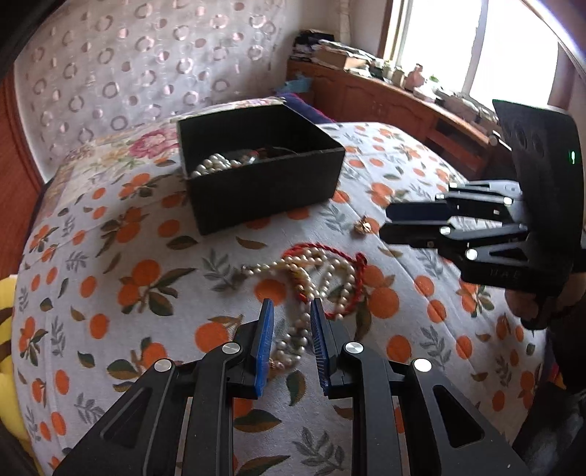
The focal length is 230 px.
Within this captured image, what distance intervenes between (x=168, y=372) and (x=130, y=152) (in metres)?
1.07

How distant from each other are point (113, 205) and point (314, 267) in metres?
0.22

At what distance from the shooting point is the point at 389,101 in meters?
1.11

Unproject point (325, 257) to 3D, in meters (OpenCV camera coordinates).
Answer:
(0.025, 0.007, 0.168)

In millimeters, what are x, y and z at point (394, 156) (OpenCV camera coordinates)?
(154, -141, 296)

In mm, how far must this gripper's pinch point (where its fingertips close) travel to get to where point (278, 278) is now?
32

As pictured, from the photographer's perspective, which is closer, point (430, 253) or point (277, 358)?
point (277, 358)

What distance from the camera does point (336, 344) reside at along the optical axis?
3.26 inches

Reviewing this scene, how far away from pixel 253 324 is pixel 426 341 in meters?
0.13

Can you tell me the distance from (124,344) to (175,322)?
4.4cm

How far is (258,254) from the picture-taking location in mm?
167

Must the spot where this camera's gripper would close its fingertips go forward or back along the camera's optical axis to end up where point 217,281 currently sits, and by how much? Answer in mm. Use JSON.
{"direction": "forward", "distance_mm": 19}

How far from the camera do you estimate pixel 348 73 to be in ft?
4.02

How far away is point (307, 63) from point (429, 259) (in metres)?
2.06

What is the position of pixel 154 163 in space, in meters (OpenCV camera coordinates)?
(-0.176, -0.110, 0.234)

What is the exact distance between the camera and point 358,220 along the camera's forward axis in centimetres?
20.0

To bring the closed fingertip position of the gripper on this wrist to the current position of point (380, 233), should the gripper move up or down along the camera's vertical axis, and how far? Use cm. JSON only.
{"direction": "up", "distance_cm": 4.6}

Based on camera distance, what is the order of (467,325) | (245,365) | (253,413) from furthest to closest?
(467,325) → (253,413) → (245,365)

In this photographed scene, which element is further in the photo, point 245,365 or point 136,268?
point 136,268

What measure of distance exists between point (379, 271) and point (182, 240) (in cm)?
16.0

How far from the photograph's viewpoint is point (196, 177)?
12.8cm

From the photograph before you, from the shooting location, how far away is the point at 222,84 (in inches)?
59.70

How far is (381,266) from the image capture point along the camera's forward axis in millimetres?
171

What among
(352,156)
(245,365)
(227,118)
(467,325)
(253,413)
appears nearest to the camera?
(245,365)

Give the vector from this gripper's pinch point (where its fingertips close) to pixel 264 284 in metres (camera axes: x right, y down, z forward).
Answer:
(-0.019, -0.011, 0.022)

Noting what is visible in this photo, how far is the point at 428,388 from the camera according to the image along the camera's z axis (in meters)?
0.05
